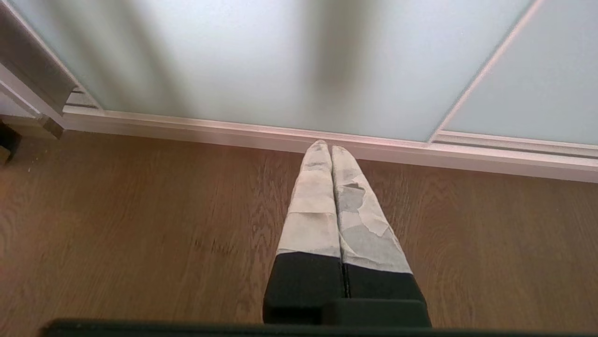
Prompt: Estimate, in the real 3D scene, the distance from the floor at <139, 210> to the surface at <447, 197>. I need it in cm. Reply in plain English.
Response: The distance is about 74.9 cm.

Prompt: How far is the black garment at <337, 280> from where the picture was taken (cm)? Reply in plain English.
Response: No black garment in view, so I can't say.

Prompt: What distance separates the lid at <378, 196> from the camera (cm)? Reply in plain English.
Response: The camera can't see the lid from here.

